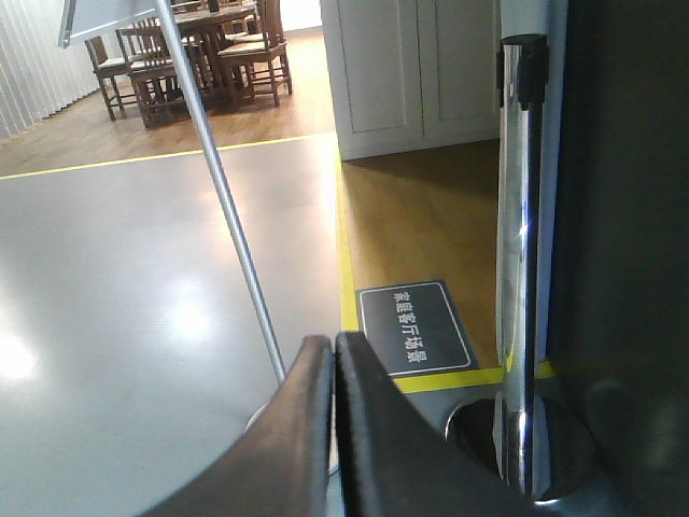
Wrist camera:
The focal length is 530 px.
**depth of the grey floor at pixel (129, 302)
A) 6 feet
B) 9 feet**
A) 6 feet

**Estimate the distance from the camera to the surface at (298, 171).
A) 10 feet
B) 21 feet
C) 7 feet
D) 14 feet**
A) 10 feet

**Looking at this photo, what's the depth of the surface at (134, 197)?
A) 1 foot
B) 5 feet
C) 10 feet
D) 2 feet**
C) 10 feet

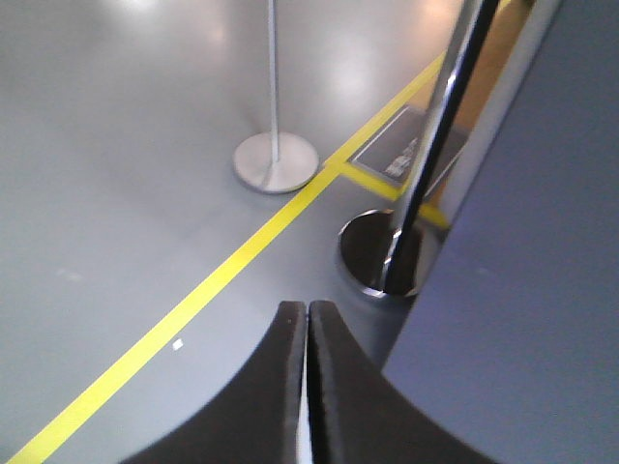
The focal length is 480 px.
**depth of the dark grey panel at pixel (522, 290)
A) 2 feet
B) 1 foot
C) 3 feet**
A) 2 feet

**Estimate the distance from the camera to the surface at (410, 198).
A) 3 feet
B) 4 feet
C) 1 foot
D) 2 feet**
B) 4 feet

**Looking at this photo, what's the depth of the surface at (271, 168)?
A) 5 feet
B) 3 feet**
A) 5 feet

